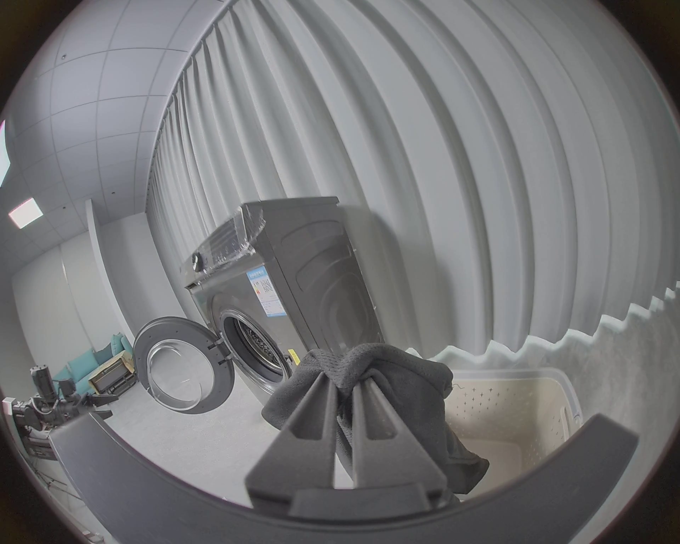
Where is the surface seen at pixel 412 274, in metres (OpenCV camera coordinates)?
(0.281, 0.014, 0.704)

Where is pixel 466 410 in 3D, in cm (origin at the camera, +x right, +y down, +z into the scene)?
(33.5, 37.2, 35.7)

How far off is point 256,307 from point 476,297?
0.757 metres

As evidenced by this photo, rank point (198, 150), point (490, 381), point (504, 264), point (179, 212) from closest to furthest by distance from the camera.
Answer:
point (490, 381) → point (504, 264) → point (198, 150) → point (179, 212)

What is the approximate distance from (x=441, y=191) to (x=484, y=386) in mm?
603

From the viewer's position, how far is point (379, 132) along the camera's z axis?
576 mm

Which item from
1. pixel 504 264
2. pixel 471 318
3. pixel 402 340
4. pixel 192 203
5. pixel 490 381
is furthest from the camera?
pixel 192 203

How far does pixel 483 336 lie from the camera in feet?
2.131

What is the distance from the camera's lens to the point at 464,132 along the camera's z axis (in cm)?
44.2

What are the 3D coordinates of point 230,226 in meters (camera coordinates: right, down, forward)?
(-0.235, -0.095, 0.351)

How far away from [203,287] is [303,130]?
28.85 inches

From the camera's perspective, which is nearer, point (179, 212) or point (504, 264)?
point (504, 264)

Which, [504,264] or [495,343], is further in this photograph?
[495,343]

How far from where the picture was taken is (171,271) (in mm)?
2646

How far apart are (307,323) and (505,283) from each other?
0.722m

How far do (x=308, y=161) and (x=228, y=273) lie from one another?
0.665 metres

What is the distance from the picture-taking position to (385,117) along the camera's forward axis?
56.4 cm

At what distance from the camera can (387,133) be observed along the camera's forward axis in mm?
581

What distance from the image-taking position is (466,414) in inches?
14.24

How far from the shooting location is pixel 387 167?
0.607m

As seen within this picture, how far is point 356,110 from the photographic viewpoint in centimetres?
54.5

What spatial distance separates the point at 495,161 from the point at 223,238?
815mm

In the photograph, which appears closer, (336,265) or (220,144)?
(336,265)
